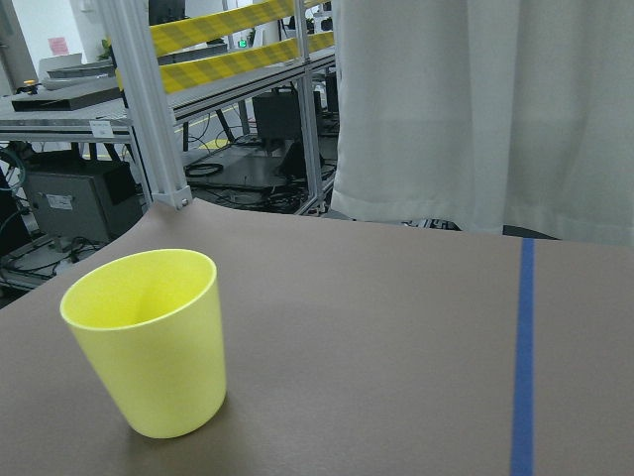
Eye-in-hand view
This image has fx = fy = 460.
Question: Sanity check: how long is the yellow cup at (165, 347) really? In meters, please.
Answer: around 0.108 meters

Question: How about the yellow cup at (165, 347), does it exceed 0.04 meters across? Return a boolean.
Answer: true

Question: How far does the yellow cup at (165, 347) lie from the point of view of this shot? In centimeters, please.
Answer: Around 22.9 centimeters.

